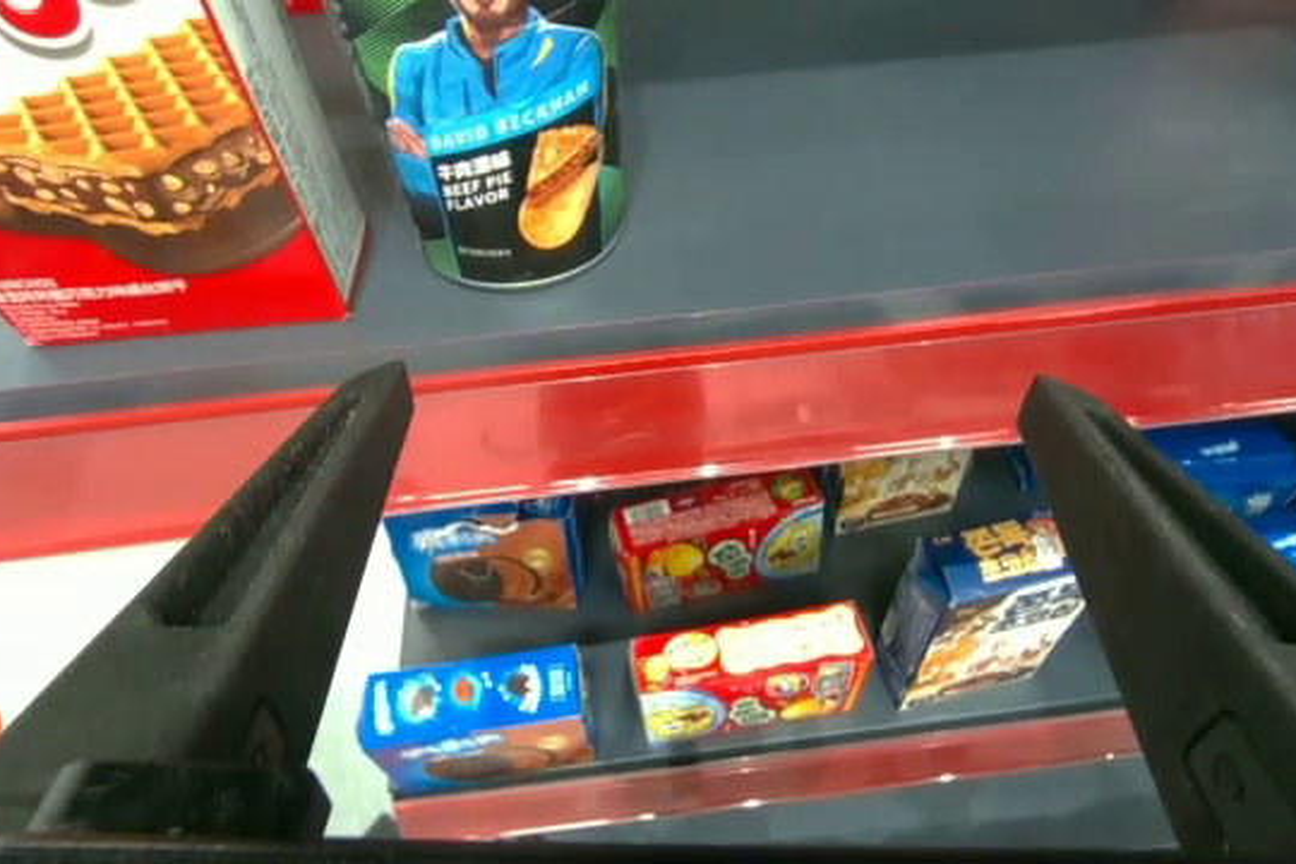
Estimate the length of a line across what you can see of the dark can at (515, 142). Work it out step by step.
Actual span: about 6.0 cm
Edges: (389, 146), (616, 140)
Span in pixels = sqrt((616 - 389)^2 + (146 - 140)^2) = 227 px
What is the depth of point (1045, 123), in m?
0.279
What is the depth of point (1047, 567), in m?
0.447
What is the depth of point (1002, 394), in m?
0.230
